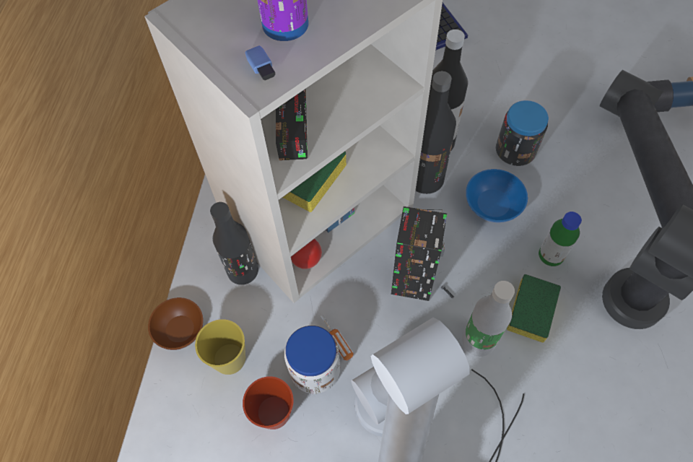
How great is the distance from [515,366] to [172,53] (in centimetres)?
76.6

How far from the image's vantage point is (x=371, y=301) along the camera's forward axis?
1197mm

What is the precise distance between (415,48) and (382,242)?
44.1 centimetres

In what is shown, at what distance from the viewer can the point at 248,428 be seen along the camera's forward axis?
1.092 meters

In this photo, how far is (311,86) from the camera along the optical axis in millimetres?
963

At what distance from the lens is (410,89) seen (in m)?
0.958

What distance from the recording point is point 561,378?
1.122m

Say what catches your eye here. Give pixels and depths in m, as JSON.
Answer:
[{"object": "sponge", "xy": [534, 308], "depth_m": 1.151}, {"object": "plug", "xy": [260, 62], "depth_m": 0.737}]

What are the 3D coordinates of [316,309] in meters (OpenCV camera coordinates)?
(-0.055, 0.145, 1.191)

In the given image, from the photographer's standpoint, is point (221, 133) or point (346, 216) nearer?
point (221, 133)

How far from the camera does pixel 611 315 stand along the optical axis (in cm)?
116.8

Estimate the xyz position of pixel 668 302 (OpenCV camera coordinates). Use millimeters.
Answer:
(572, 128, 1147)

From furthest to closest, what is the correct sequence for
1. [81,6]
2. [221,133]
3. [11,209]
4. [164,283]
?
[164,283]
[81,6]
[11,209]
[221,133]

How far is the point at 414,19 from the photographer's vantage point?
873mm

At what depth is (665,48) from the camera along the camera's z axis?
1.476m

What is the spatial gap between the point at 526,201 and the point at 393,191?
0.845 ft

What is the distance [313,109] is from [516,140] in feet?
1.613

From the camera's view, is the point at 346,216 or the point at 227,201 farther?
the point at 346,216
